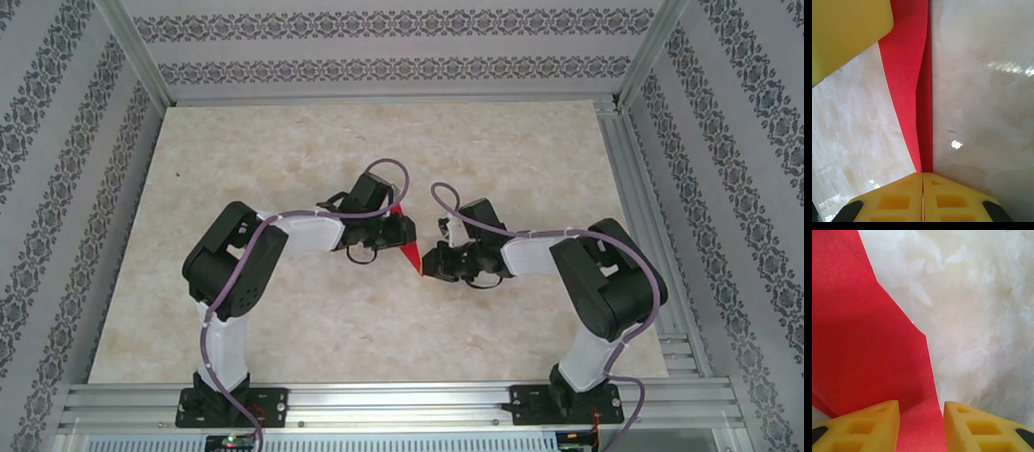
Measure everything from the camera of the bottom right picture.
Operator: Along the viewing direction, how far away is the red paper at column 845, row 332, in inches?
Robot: about 3.0in
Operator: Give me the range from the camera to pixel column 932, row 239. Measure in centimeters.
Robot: about 10.1cm
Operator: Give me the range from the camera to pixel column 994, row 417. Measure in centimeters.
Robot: about 7.2cm
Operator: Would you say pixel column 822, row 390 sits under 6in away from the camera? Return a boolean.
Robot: true
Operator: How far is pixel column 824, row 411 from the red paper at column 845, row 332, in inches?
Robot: about 1.4in
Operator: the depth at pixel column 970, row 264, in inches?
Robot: about 4.7in
